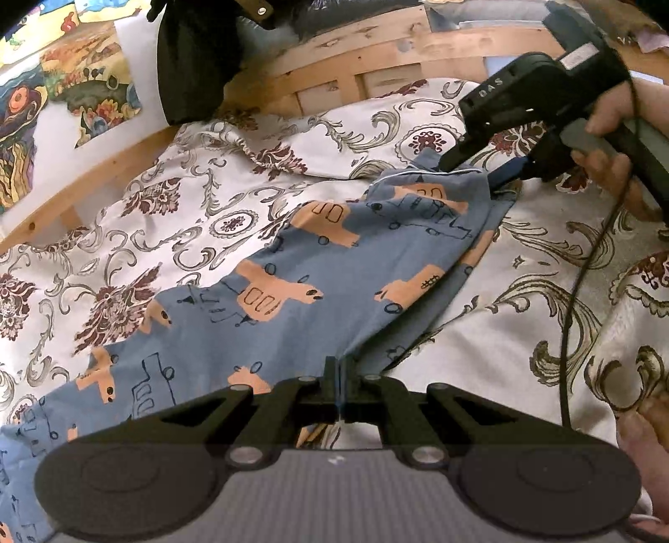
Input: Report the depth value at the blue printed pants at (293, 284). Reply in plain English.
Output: Close to 23.5 cm.
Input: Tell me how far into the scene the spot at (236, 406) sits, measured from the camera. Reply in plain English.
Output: It's about 7.9 cm away.
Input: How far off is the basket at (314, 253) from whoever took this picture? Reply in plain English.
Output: I'd need a view that shows the basket, and this one doesn't.
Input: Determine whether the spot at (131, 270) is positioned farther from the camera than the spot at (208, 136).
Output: Nope.
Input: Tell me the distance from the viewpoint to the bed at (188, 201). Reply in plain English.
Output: It's roughly 49.6 cm from the lens.
